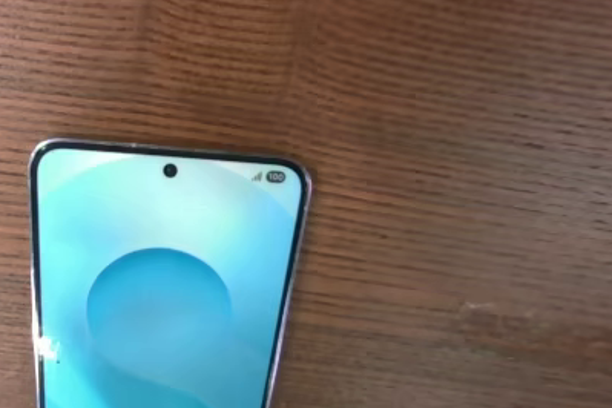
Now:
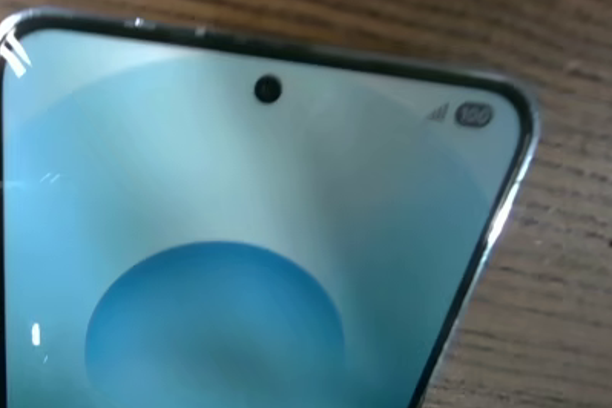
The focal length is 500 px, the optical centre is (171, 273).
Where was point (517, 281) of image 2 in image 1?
[335, 262]
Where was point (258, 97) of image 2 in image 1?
[166, 175]
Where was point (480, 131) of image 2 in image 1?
[280, 184]
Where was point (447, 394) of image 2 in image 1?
[308, 334]
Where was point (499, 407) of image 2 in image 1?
[342, 341]
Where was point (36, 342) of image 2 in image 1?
[58, 309]
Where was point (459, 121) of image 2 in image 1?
[269, 180]
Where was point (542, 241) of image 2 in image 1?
[344, 238]
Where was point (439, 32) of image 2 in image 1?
[262, 131]
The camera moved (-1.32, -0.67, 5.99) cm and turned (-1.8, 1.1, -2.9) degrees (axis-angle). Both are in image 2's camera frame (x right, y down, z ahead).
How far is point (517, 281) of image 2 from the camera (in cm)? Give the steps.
Match in image 1: (335, 262)
Lens distortion: small
With the camera's turn undone = (335, 262) rotated by (1.8, -1.1, 2.9) degrees = (325, 254)
Disparity in x = 325 - 517 = -192 px
Pixels from centre = 325 - 171 = 154 px
Depth = (focal length · move right - pixels from centre · move ahead) / disparity = (500 · (-1.32) - 154 · 5.99) / (-192) = (-660 - 922.46) / (-192) = -1582.46 / (-192) = 8.2 cm
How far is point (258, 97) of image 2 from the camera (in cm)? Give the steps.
Match in image 1: (166, 175)
Lens distortion: small
With the camera's turn undone = (166, 175) rotated by (1.8, -1.1, 2.9) degrees = (162, 158)
Disparity in x = 162 - 258 = -96 px
Pixels from centre = 162 - 171 = -9 px
Depth = (focal length · move right - pixels from centre · move ahead) / disparity = (500 · (-1.32) - (-9) · 5.99) / (-96) = (-660 - (-53.91)) / (-96) = -606.09 / (-96) = 6.3 cm
